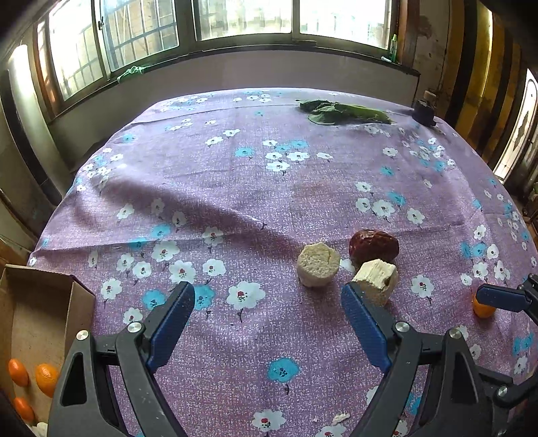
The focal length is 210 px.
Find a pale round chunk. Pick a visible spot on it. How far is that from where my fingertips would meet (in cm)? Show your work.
Where the fingertips would meet: at (268, 280), depth ≈ 13.1 cm
Pale round chunk: at (318, 261), depth ≈ 12.9 cm
Forward = object depth - fingertip depth = 12.9 - 13.1 = -0.2 cm
Right of the fingertips ≈ 3.2 cm
Down from the fingertips ≈ -1.2 cm
Distance = √(forward² + right² + down²) = √((-0.2)² + 3.2² + (-1.2)²) = 3.4 cm
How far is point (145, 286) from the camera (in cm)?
15.0
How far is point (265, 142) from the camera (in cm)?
27.8
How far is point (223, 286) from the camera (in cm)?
15.2
